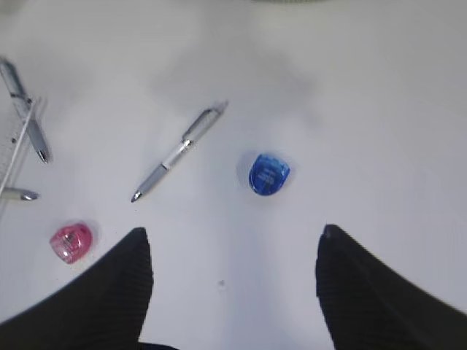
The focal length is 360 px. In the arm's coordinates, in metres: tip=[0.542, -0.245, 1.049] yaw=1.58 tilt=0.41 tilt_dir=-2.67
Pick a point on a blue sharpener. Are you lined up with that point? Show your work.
Blue sharpener: pixel (267, 173)
Spot straight below the gripper: (272, 171)
Offset right in the picture: about -0.005 m
Offset up in the picture: about -0.002 m
Picture right, in the arm's axes = (cos(yaw), sin(yaw)) = (cos(1.58), sin(1.58)) = (-0.009, 1.000)
Picture up, in the arm's axes = (-sin(yaw), cos(yaw)) = (-1.000, -0.009)
Move = offset right * picture right + offset up * picture up = -0.005 * (-0.009, 1.000) + (-0.002) * (-1.000, -0.009) = (0.002, -0.005) m
Goal = tip + move = (0.542, -0.245) + (0.002, -0.005) = (0.544, -0.250) m
Distance to move = sqrt(0.002^2 + (-0.005)^2) = 0.005 m
Lined up (within 0.02 m)? 0.005 < 0.02, so yes
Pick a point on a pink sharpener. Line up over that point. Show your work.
Pink sharpener: pixel (71, 242)
Spot straight below the gripper: (272, 171)
Offset right in the picture: about -0.217 m
Offset up in the picture: about -0.079 m
Picture right, in the arm's axes = (cos(yaw), sin(yaw)) = (cos(1.58), sin(1.58)) = (-0.009, 1.000)
Picture up, in the arm's axes = (-sin(yaw), cos(yaw)) = (-1.000, -0.009)
Move = offset right * picture right + offset up * picture up = -0.217 * (-0.009, 1.000) + (-0.079) * (-1.000, -0.009) = (0.081, -0.216) m
Goal = tip + move = (0.542, -0.245) + (0.081, -0.216) = (0.623, -0.461) m
Distance to move = sqrt(0.081^2 + (-0.216)^2) = 0.231 m
Already lined up (within 0.02 m)? 0.231 >= 0.02, so no
